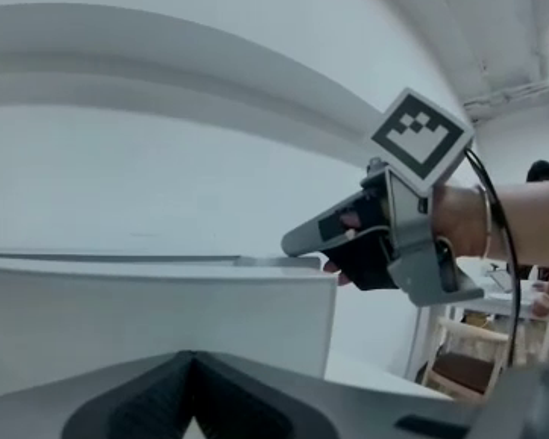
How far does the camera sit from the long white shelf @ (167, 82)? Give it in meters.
approximately 0.488 meters
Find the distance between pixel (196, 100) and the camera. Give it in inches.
approximately 21.1 inches
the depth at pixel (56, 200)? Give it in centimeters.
approximately 31.3 centimeters
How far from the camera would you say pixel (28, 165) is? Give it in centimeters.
approximately 27.7 centimeters
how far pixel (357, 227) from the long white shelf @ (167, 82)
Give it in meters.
approximately 0.555 meters
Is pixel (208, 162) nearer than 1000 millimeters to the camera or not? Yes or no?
yes
